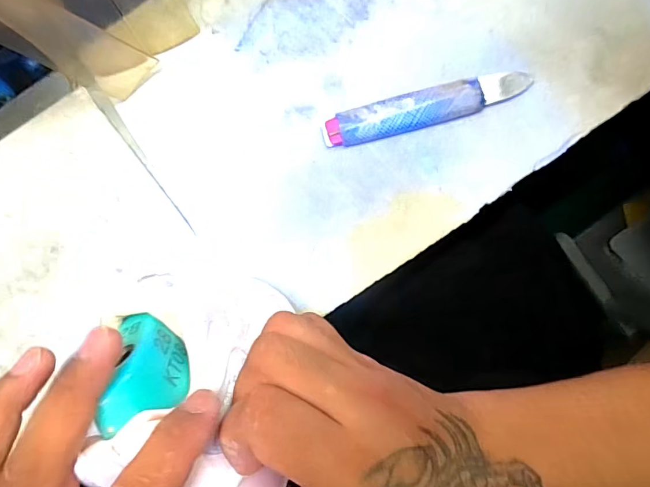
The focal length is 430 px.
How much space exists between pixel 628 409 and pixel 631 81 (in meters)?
0.25

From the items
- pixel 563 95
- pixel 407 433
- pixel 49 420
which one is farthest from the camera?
pixel 563 95

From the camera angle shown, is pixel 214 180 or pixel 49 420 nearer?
pixel 49 420

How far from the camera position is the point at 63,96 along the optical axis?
1.182 feet

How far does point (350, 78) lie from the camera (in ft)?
1.14

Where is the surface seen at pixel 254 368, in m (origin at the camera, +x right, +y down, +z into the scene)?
(-0.030, 0.053, 0.183)

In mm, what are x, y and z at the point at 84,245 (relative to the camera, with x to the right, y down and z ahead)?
(-197, 1, 357)

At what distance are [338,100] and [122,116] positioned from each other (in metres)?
0.18

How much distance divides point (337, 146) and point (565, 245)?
853 mm

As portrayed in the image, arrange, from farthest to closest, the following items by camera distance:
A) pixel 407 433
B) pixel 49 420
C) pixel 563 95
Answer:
pixel 563 95
pixel 407 433
pixel 49 420

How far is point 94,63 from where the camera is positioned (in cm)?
35.5

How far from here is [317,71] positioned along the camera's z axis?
351 millimetres

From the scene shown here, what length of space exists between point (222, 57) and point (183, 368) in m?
0.26

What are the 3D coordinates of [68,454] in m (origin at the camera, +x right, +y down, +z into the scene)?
(-0.093, 0.076, 0.158)

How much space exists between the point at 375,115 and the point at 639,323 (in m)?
0.93

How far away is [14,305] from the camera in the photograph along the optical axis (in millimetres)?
365

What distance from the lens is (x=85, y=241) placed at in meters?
0.36

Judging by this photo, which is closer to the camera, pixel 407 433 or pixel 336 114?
pixel 407 433

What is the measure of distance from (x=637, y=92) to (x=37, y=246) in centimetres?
49.8

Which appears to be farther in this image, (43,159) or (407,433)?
(43,159)

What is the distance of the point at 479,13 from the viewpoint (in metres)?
0.34

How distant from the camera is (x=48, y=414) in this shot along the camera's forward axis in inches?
6.20

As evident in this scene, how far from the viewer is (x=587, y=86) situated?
33.8 cm
